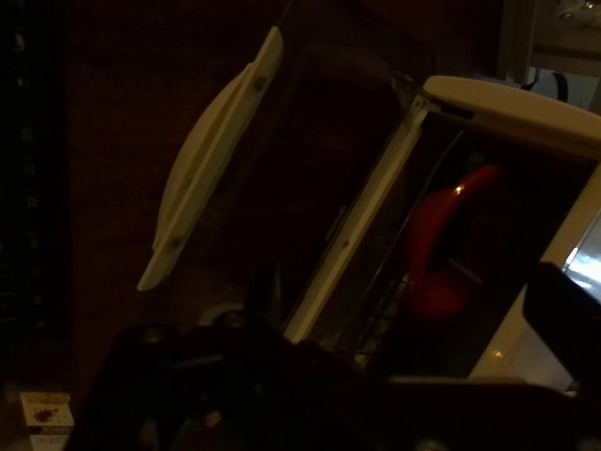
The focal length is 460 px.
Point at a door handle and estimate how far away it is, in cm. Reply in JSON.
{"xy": [205, 168], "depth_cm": 30.1}
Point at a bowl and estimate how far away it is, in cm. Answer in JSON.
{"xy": [431, 228], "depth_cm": 35.7}
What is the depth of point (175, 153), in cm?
32.4
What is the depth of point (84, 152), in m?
0.29
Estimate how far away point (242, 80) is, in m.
0.31
